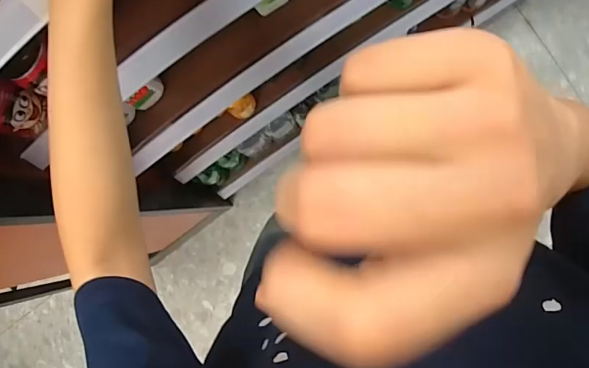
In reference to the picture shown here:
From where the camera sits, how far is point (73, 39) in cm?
24.5

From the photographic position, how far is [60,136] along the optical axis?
27.1 centimetres

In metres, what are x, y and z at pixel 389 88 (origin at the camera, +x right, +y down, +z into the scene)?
(0.022, -0.023, 0.104)

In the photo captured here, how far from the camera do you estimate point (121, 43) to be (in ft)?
1.520

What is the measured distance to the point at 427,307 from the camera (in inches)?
3.29

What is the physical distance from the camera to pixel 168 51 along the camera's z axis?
18.80 inches

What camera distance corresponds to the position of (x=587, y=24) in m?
1.394

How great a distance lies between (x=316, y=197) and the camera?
9.0cm

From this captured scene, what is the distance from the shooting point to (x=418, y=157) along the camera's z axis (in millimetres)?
95

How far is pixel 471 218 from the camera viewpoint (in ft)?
0.286

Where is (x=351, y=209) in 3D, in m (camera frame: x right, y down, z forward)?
(0.011, 0.005, 0.088)
